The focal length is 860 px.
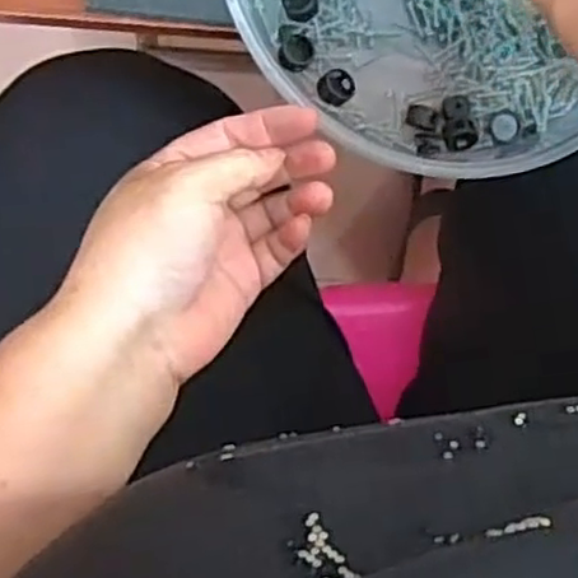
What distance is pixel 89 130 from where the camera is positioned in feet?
1.512

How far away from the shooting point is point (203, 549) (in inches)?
8.08

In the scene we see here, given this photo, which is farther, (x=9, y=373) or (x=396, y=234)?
(x=396, y=234)

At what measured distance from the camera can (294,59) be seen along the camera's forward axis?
421 mm

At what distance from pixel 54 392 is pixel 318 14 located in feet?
0.740

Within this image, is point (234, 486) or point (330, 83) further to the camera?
point (330, 83)

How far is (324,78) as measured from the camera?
16.43 inches

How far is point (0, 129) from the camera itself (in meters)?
0.462

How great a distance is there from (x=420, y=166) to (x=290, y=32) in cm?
9.8

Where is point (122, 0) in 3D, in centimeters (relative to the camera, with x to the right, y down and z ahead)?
(-8.3, -14.4, 43.0)

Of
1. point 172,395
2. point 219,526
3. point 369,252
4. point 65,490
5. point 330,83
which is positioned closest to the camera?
point 219,526

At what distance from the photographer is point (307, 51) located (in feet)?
1.385

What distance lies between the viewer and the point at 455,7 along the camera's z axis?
1.394ft

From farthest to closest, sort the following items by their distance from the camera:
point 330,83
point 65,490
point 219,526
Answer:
point 330,83
point 65,490
point 219,526

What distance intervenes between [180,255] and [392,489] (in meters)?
0.151

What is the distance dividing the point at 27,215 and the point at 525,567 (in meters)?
0.346

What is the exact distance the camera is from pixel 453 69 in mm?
428

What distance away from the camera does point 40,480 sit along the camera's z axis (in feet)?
1.017

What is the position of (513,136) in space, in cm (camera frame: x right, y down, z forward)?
(11.4, -7.8, 42.8)

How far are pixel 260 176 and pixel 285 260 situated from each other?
44 mm

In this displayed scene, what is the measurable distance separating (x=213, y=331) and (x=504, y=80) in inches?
7.79

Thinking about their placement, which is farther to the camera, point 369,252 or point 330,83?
point 369,252

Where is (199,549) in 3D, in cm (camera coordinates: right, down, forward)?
(-2.0, 5.9, 20.6)
